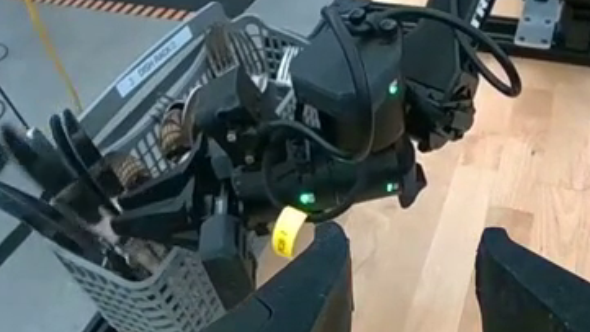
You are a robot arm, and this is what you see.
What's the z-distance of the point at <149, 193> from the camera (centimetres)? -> ~40 cm
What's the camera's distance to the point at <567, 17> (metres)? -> ~0.67 m
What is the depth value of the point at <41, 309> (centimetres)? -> ~160 cm
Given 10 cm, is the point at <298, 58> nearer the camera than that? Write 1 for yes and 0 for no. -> 0
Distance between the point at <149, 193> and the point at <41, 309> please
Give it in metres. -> ~1.39 m
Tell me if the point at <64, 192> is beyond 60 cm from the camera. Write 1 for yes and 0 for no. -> 0
